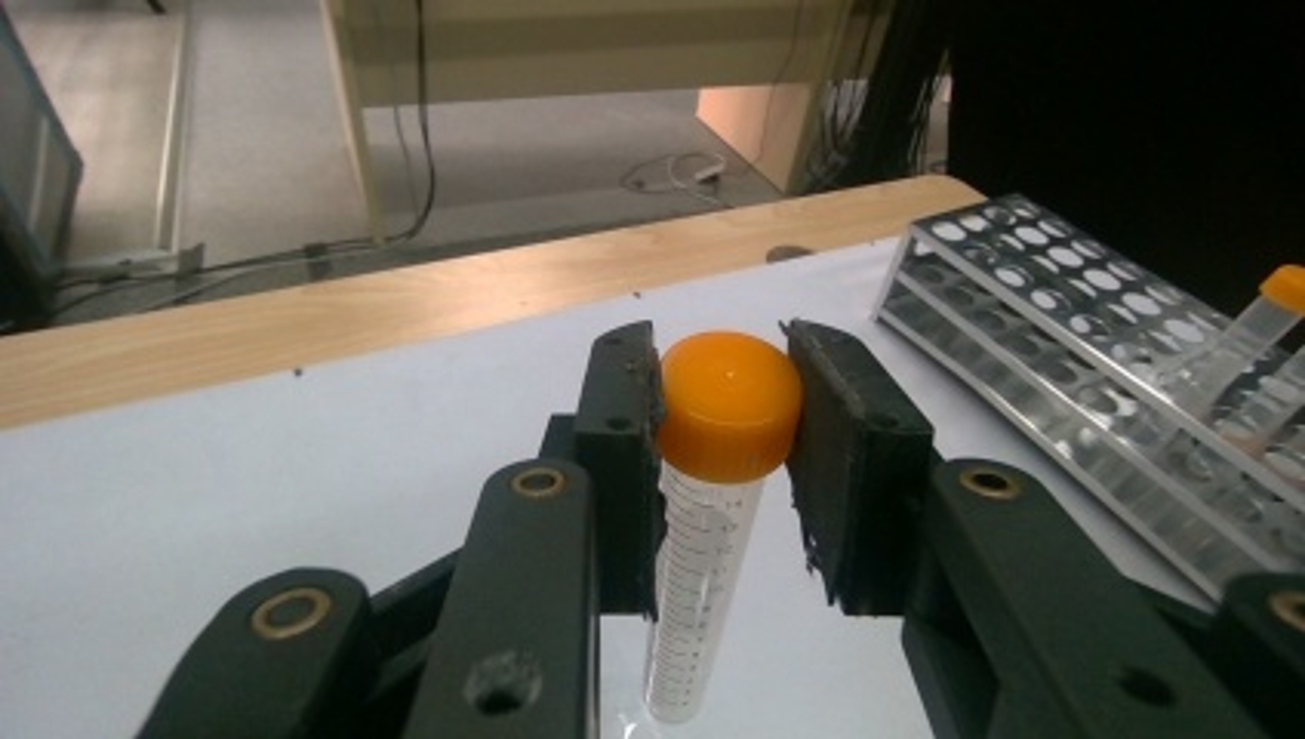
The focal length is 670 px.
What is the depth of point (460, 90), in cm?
138.8
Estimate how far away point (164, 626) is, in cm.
24.7
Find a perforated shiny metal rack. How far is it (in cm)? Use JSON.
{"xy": [1054, 324], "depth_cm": 32.8}
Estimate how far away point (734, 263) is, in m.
0.498
